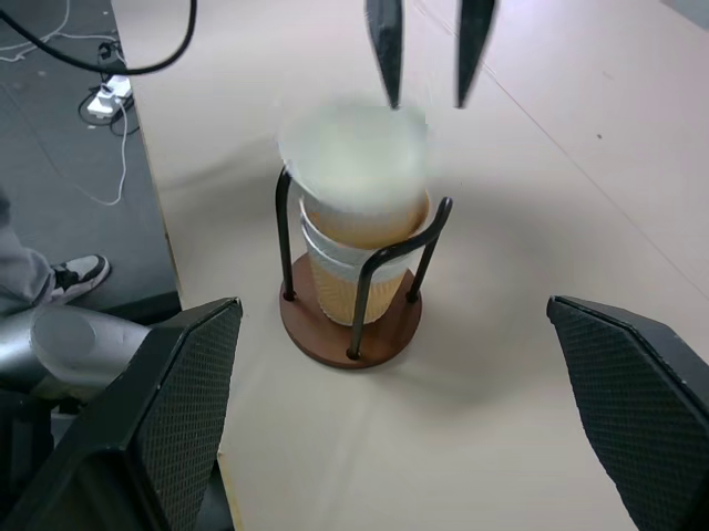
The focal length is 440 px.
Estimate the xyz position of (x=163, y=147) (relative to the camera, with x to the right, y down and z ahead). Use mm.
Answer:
(-175, -113, 400)

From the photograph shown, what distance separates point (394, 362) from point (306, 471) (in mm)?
91

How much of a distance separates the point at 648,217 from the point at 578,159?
8.6cm

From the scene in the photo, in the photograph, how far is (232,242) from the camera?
34.7cm

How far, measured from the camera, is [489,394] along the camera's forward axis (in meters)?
0.295

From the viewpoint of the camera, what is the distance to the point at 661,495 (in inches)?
2.61

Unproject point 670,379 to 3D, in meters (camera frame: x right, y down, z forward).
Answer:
(0.048, 0.017, 0.066)

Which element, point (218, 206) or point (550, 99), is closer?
point (218, 206)

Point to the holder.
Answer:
[353, 328]

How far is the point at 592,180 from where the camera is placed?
42.5 cm

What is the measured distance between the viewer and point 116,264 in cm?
120.3

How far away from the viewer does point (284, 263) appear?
279 mm

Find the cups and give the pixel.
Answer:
[359,167]

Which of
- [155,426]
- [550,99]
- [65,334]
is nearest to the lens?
[155,426]

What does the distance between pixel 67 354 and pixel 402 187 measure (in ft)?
1.185

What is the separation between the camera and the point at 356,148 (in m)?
0.194

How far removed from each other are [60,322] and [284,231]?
28.9cm

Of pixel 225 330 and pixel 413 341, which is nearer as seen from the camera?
pixel 225 330

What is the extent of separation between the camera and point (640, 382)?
0.071m
